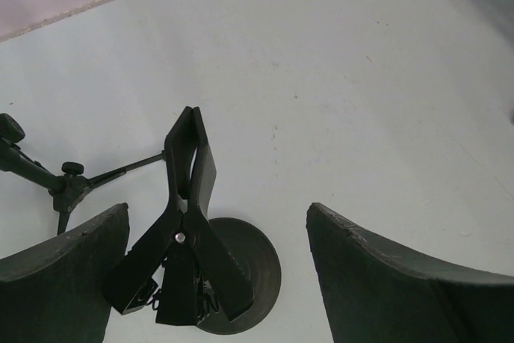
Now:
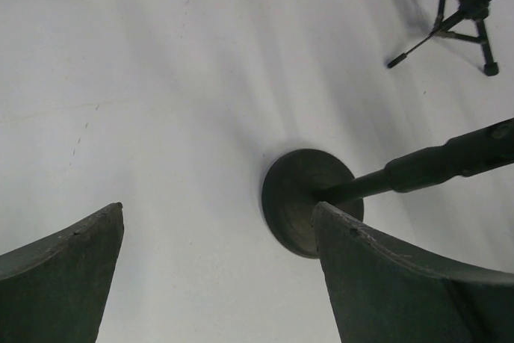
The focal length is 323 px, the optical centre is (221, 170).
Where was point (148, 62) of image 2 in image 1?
[252, 211]
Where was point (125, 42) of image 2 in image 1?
[229, 198]
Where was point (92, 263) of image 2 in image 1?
on the gripper
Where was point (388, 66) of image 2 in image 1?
out of view
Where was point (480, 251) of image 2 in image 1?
out of view
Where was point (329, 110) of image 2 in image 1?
[453, 203]
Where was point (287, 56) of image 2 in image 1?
[387, 156]
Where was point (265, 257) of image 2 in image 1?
out of view
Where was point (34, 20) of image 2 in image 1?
[155, 203]
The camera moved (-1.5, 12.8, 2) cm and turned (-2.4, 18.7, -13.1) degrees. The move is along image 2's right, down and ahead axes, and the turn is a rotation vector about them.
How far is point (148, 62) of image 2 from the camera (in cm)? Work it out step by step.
In image 1: (252, 211)
Lens distortion: small
Without the rotation = (252, 211) rotated by (2.4, -18.7, 13.1) degrees = (137, 192)
Parallax in y = 192 - 62 = 130 px
Pixels from centre = 192 - 170 = 22 px
Depth = (focal length × move down - pixels from centre × move ahead) / parallax = (323 × 12.8 - 22 × 2) / 130 = (4134.4 - 44) / 130 = 4090.4 / 130 = 31.5 cm
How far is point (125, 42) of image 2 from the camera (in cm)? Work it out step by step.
In image 1: (229, 198)
Lens distortion: small
Without the rotation = (229, 198) rotated by (2.4, -18.7, 13.1) degrees = (116, 174)
Parallax in y = 174 - 42 = 132 px
Pixels from centre = 174 - 170 = 4 px
Depth = (focal length × move down - pixels from centre × move ahead) / parallax = (323 × 12.8 - 4 × 2) / 132 = (4134.4 - 8) / 132 = 4126.4 / 132 = 31.3 cm
